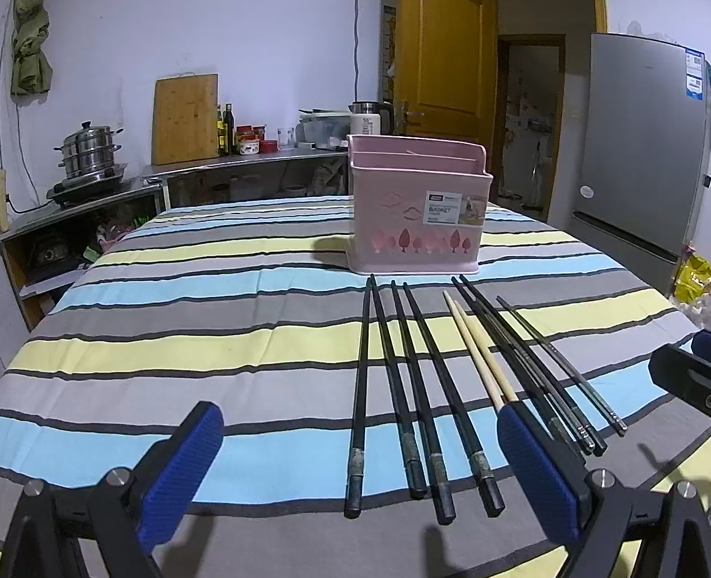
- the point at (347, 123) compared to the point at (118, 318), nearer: the point at (118, 318)
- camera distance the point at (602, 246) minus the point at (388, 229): 71.8 centimetres
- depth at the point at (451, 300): 30.7 centimetres
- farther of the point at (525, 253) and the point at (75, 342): the point at (525, 253)
